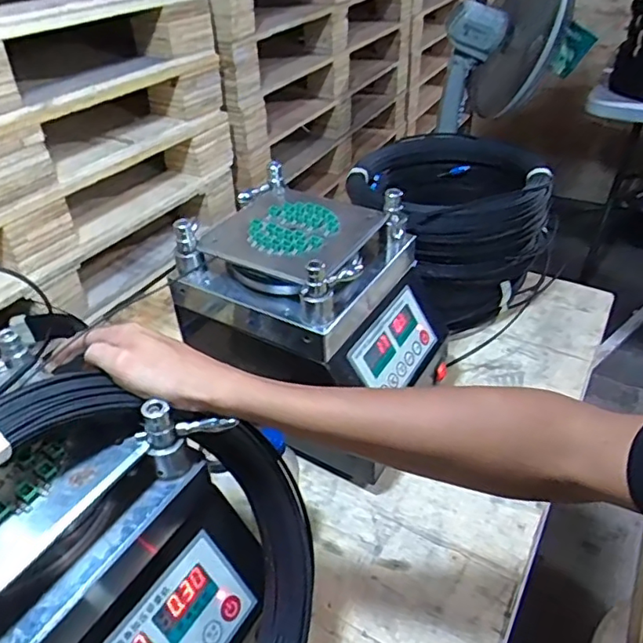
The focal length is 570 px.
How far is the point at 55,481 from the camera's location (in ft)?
1.306

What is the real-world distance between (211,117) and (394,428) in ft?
3.354

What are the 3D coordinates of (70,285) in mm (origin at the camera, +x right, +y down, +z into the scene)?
(-460, -65, 1037)

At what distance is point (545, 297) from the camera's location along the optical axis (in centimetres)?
100.9

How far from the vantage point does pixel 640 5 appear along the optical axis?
1.969 metres

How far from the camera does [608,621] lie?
3.507 feet

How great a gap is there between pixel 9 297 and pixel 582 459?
0.876m

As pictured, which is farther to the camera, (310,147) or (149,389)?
(310,147)

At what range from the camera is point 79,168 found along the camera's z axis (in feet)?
3.261

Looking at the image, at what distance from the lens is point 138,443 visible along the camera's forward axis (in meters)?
0.427

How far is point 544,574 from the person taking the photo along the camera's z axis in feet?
4.232

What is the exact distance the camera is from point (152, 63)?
3.500 feet

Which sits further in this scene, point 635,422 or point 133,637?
point 133,637

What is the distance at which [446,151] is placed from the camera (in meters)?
1.061

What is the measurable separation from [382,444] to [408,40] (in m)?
1.933

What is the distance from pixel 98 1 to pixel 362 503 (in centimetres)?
90.1

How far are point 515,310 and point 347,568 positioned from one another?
21.51 inches

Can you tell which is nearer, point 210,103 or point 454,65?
point 210,103

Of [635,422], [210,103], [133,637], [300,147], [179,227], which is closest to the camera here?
[635,422]

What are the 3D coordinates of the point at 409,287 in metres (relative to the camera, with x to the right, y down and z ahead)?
(0.115, -0.044, 0.734)

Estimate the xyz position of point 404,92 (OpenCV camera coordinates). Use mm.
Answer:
(315, -870, 2152)

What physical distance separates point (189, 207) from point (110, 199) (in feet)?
0.570

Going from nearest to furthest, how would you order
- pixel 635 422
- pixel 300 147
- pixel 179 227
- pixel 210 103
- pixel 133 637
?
pixel 635 422 → pixel 133 637 → pixel 179 227 → pixel 210 103 → pixel 300 147
